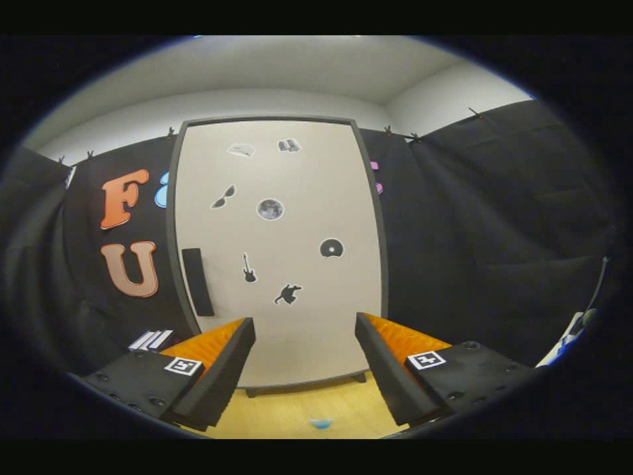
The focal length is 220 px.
Are the camera and the spot at [396, 268] separated by more than 2000 millimeters? Answer yes or no. No
What's farther from the viewpoint: the cabinet door @ [277, 264] or the spot at [157, 257]? The spot at [157, 257]
How far is the spot at [312, 190] located from the cabinet door @ [277, 264] in millimeters? 155 millimeters
